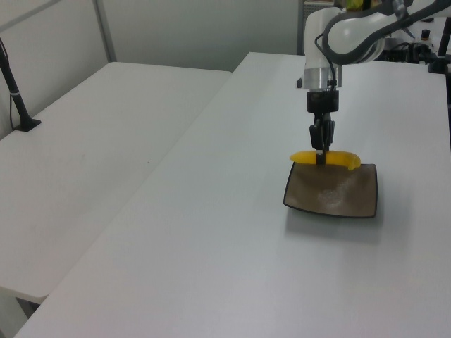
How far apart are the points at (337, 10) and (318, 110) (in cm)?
22.8
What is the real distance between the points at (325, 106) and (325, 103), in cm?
0.7
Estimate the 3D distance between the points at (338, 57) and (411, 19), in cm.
14.9
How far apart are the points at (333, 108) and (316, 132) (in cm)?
7.1
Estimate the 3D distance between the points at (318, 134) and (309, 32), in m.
0.237
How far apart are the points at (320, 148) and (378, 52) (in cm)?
25.2
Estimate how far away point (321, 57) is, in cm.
98.9
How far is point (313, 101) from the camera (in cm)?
102.3
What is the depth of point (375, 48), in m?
0.923
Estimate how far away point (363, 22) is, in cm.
84.9
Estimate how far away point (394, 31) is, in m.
0.841
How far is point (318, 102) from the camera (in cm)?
101.4
